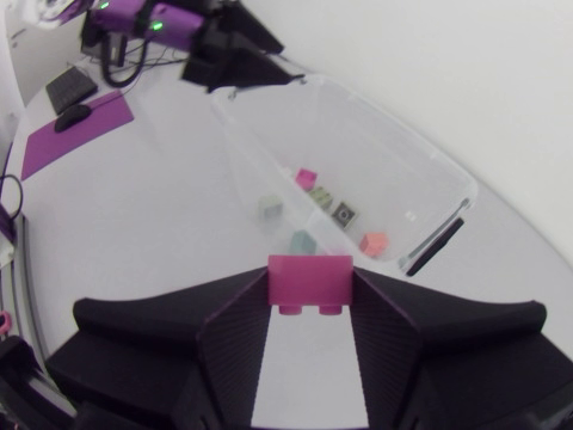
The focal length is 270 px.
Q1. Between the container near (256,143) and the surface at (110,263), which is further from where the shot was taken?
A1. the surface at (110,263)

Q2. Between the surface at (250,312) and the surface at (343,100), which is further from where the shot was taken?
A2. the surface at (343,100)

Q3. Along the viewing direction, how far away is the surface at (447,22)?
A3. 40.3 centimeters

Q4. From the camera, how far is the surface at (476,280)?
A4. 36.0 centimeters

